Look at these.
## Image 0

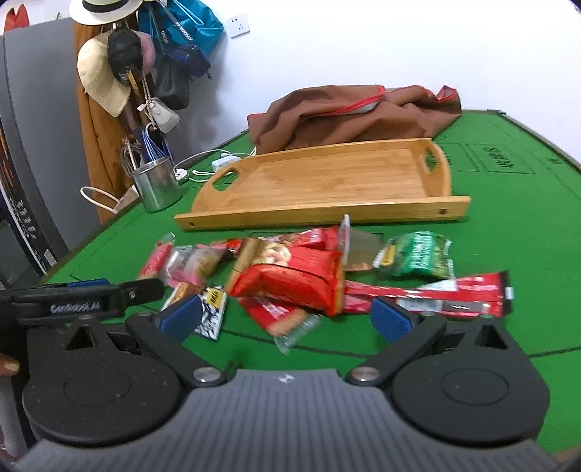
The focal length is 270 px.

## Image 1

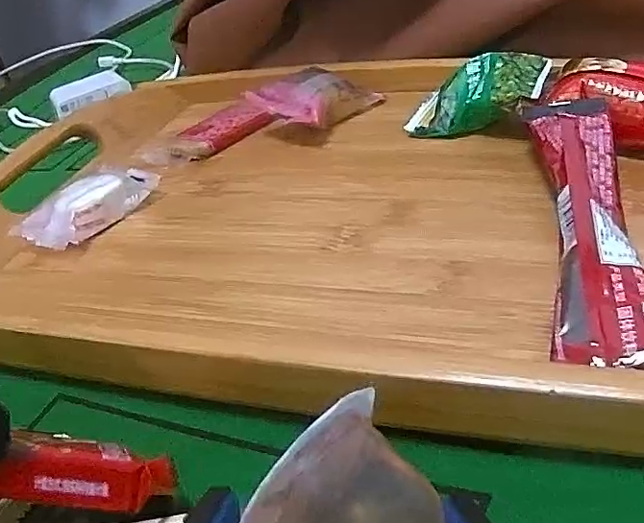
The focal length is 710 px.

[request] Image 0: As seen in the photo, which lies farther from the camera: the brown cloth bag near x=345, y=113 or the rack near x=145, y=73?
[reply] The rack.
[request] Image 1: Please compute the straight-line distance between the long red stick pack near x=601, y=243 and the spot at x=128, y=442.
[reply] Approximately 16.3 cm.
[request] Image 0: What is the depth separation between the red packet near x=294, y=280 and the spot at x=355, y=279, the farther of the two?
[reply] Approximately 3.2 cm.
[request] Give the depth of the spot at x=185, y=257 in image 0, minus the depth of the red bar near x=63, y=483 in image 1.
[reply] 9.9 cm.
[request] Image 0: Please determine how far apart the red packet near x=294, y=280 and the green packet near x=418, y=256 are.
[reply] Approximately 10.2 cm.
